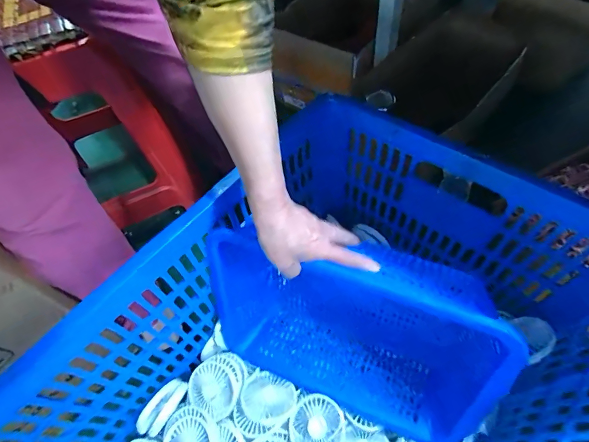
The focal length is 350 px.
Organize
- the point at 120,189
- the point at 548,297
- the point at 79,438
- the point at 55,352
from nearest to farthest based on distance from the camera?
the point at 55,352
the point at 79,438
the point at 548,297
the point at 120,189

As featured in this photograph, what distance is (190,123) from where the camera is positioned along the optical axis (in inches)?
26.44

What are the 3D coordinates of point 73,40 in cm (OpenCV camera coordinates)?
(-34.2, -28.0, 55.0)

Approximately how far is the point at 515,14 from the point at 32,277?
1.236 metres

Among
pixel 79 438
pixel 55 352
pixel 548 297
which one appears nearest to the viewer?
pixel 55 352

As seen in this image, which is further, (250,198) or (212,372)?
(212,372)

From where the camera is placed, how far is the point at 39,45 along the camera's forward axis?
538 mm

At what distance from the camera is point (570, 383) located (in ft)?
1.303

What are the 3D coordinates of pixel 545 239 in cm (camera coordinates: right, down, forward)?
(32.8, 2.5, 44.7)

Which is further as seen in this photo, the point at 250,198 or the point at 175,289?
the point at 175,289

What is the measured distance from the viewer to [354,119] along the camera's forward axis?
52.2 centimetres

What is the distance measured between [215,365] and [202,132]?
1.398 feet

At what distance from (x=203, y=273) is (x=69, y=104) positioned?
54.5 centimetres

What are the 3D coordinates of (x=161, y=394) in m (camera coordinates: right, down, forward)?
(-0.204, 0.265, 0.529)

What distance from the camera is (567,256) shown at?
1.455 feet

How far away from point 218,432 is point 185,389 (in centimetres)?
8.5

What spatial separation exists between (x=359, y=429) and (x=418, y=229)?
330 mm

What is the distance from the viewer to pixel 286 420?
0.534 m

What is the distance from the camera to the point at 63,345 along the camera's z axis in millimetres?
358

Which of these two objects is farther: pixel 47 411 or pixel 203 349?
pixel 203 349

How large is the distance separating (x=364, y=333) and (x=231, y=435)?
0.265 metres

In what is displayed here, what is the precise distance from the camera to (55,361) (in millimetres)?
357

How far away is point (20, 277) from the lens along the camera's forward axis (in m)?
0.448
